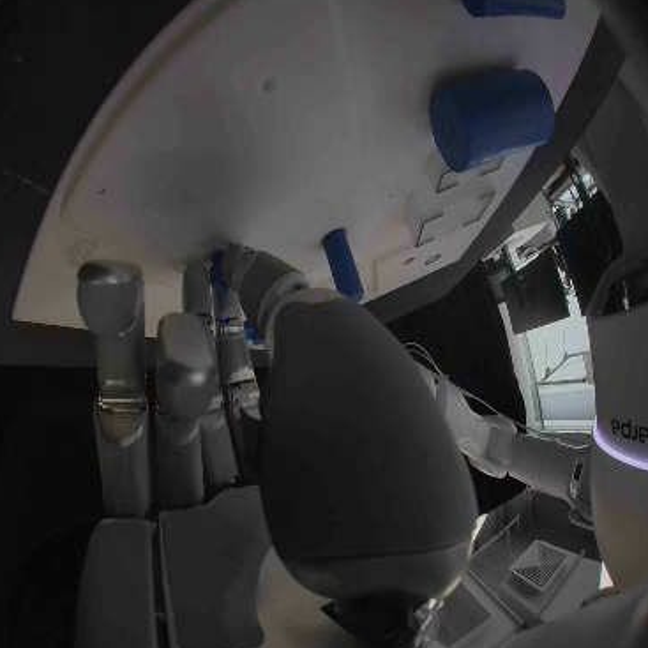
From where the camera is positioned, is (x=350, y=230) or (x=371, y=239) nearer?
(x=350, y=230)

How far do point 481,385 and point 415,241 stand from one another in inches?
61.39

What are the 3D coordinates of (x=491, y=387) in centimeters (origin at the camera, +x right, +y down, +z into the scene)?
(113.2, 31.2, 136.8)

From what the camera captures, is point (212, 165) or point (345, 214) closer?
point (212, 165)

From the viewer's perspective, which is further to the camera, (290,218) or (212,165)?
(290,218)

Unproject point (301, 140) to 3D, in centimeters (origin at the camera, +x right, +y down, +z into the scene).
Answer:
(-0.7, -5.5, 7.9)

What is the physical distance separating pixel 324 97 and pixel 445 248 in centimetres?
26.4

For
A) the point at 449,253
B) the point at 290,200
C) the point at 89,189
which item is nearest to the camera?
the point at 89,189

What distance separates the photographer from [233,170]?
0.077 m

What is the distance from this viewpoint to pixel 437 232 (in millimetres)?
185

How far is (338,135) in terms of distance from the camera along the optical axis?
0.275 ft

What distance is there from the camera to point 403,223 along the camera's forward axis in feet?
0.647

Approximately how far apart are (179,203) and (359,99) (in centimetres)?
8.1

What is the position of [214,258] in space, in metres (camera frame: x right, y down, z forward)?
(-0.057, -0.029, 0.115)

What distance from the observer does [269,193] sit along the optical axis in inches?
3.78

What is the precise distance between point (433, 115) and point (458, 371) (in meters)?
1.508

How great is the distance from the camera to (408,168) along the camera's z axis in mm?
136

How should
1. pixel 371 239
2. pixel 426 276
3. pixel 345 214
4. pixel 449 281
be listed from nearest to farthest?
pixel 345 214 → pixel 371 239 → pixel 426 276 → pixel 449 281

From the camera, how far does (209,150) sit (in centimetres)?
6.5

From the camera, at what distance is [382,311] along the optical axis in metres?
0.539

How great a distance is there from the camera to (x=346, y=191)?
4.62 inches

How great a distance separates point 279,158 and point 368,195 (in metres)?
0.081

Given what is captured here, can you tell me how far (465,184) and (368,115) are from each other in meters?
0.093
